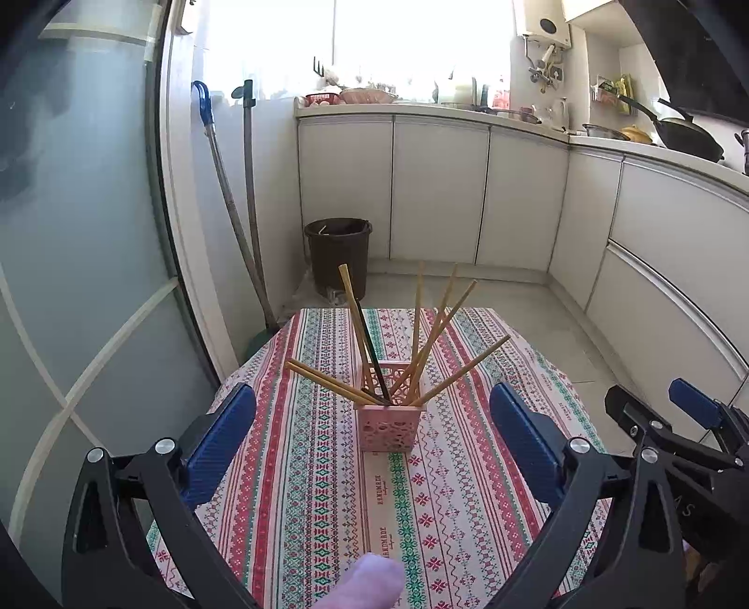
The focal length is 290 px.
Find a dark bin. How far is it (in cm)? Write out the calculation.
Location: (338, 253)
Edges: (309, 254), (367, 260)
Apparent size = sqrt((367 - 309)^2 + (260 - 254)^2) = 58 px
Actual size ≈ 21.9 cm
Depth = focal length * actual size / apparent size = 290 * 21.9 / 58 = 109.5 cm
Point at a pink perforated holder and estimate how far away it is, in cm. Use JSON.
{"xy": [387, 424], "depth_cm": 30.5}
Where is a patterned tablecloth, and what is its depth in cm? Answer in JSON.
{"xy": [328, 469], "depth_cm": 31.6}
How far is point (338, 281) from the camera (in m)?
1.07
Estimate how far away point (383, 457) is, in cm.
33.5
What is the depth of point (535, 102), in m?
1.23
